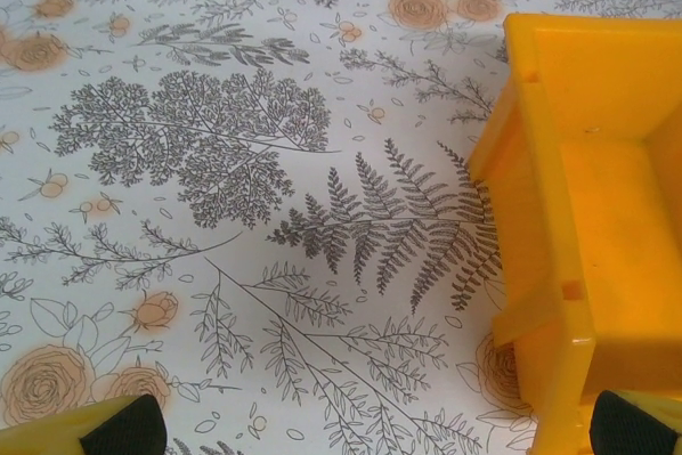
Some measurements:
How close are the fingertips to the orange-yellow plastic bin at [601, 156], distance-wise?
around 22.9 centimetres
